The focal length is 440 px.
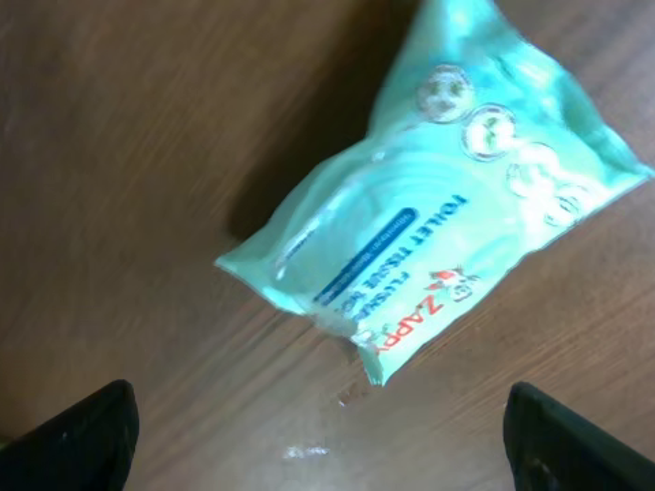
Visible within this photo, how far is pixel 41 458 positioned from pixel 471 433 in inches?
7.33

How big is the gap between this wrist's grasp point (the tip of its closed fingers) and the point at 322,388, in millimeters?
116

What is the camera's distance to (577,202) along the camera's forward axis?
109mm

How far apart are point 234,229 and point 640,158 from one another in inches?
5.73

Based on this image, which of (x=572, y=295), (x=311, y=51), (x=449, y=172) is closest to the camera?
(x=449, y=172)

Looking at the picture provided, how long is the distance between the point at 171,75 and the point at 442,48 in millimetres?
100

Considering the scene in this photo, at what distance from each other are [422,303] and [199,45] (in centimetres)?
11.4

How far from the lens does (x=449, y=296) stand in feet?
0.409

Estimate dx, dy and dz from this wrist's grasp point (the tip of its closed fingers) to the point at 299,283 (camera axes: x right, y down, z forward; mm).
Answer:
(-5, -24, 34)

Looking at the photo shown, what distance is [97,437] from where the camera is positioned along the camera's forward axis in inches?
3.10

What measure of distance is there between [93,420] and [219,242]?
0.360 feet

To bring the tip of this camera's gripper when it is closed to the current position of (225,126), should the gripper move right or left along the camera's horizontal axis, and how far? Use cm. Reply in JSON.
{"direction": "left", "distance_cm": 3.4}

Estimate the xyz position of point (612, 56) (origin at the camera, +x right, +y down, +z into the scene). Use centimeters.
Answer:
(8.6, -5.7, 13.5)

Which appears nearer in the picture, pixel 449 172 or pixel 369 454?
pixel 449 172

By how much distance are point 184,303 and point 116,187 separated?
0.190 ft

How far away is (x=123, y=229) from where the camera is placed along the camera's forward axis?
7.33 inches

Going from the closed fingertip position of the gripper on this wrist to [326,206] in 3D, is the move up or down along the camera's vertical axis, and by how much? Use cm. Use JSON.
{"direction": "up", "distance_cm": 4.5}

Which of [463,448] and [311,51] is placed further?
[463,448]

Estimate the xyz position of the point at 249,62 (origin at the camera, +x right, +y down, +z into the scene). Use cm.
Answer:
(-2.7, -6.3, 15.1)

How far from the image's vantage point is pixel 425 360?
19.2cm

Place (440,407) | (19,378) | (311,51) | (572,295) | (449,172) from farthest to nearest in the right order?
(19,378) → (440,407) → (572,295) → (311,51) → (449,172)

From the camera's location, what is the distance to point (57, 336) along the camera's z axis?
0.715ft

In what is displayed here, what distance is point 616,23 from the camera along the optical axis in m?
0.132

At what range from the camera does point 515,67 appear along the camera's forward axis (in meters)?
0.102

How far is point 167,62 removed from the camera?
15.5 centimetres

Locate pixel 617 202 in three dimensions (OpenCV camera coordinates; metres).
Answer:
(0.099, -0.015, 0.153)

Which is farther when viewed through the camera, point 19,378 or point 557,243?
point 19,378
